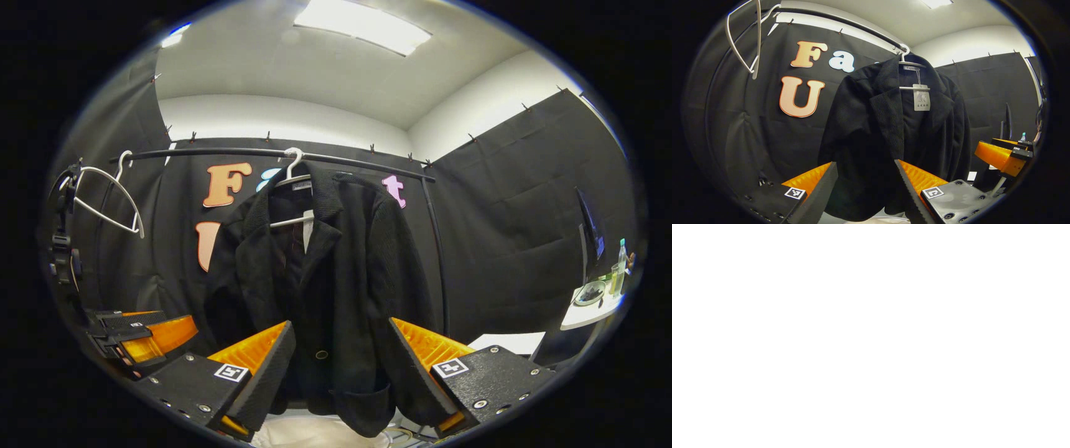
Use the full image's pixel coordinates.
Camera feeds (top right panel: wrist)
How far away from the viewer does the black jacket located at [888, 128] sit (cm)? No need to be exact.
=> Close to 26 centimetres.
How much farther off is the spot at pixel [803, 88] than the spot at pixel [916, 87] (cm)? No need to be exact.
=> That's about 38 centimetres.
Which has more distance from the camera: the spot at pixel [878, 146] or the spot at pixel [803, 46]?
=> The spot at pixel [803, 46].
Give me the depth of the spot at pixel [845, 91]. Answer in cm. No need to be exact.
=> The camera is 31 centimetres from the spot at pixel [845, 91].
